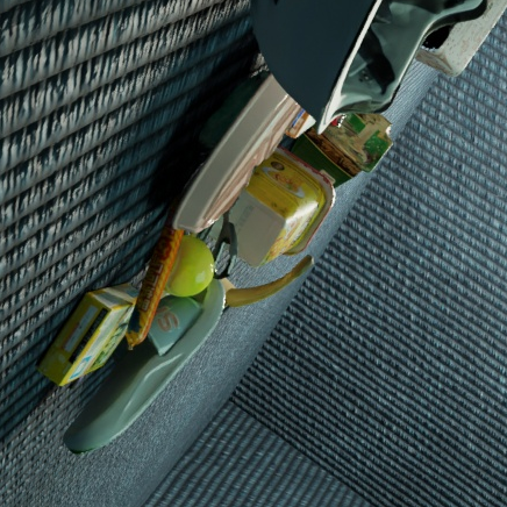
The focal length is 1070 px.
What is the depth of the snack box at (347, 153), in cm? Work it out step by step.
Edges: (302, 160), (388, 121)
Physical span ≈ 13.4 cm
Apparent span = √((388 − 302)² + (160 − 121)²) = 94 px
Depth = focal length × physical span / apparent span = 1070 × 13.4 / 94 = 152.5 cm
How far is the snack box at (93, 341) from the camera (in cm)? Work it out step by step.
Edges: (128, 283), (58, 386)
Physical span ≈ 12.0 cm
Apparent span = √((128 − 58)² + (386 − 283)²) = 125 px
Depth = focal length × physical span / apparent span = 1070 × 12.0 / 125 = 102.7 cm
